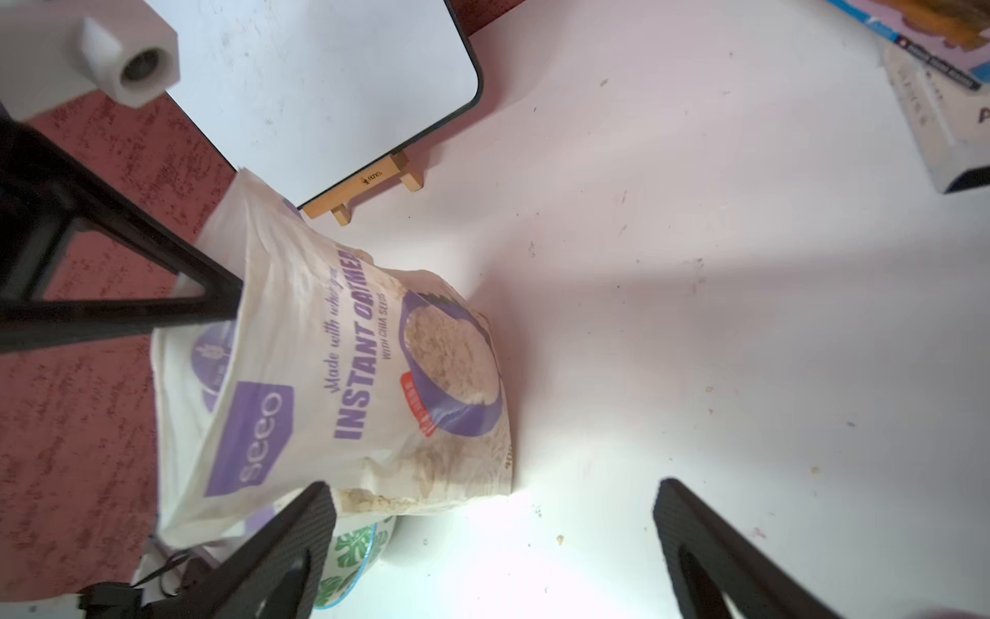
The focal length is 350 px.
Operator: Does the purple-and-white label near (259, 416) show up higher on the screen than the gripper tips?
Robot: yes
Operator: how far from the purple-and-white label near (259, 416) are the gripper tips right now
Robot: 0.082 m
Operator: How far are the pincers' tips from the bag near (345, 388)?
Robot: 0.076 m
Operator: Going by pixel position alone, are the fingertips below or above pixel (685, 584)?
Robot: above
